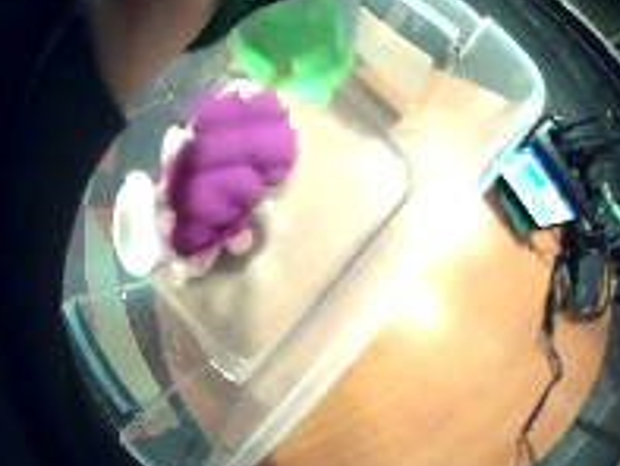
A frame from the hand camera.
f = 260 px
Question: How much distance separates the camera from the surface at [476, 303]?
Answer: Approx. 27.5 cm

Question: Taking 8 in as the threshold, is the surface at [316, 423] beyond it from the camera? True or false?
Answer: True

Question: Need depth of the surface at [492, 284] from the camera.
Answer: Approx. 27.3 cm

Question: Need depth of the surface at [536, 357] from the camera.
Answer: Approx. 24.6 cm

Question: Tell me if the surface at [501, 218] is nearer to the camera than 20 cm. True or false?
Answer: False

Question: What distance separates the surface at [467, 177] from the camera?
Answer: Approx. 11.0 cm

